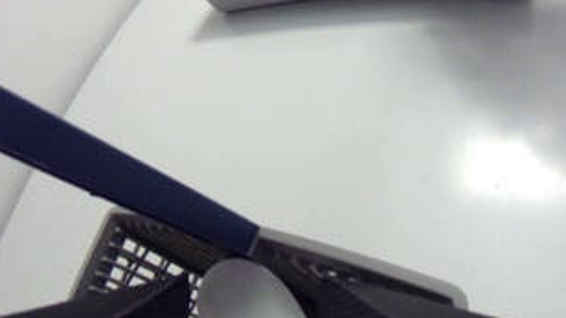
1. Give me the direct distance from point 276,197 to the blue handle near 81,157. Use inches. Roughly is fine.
8
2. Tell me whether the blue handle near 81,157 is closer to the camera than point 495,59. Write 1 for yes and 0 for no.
1
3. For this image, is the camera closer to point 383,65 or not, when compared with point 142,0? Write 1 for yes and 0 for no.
1
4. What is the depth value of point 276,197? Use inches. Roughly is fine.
11
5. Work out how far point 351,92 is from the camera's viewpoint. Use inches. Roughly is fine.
12
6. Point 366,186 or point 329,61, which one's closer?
point 366,186
